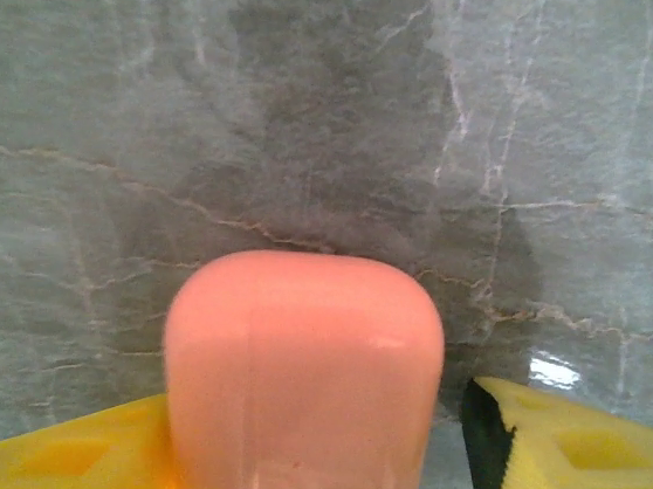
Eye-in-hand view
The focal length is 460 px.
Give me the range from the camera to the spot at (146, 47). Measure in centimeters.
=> ~6.9 cm.
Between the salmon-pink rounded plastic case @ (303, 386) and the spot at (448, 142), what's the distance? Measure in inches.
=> ~1.8 in.
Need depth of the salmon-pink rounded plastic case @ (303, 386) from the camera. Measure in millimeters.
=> ~67 mm.
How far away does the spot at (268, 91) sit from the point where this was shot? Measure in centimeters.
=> ~7.2 cm.
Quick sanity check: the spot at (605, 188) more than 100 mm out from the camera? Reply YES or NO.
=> NO.
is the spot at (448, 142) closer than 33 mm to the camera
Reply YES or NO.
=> NO.
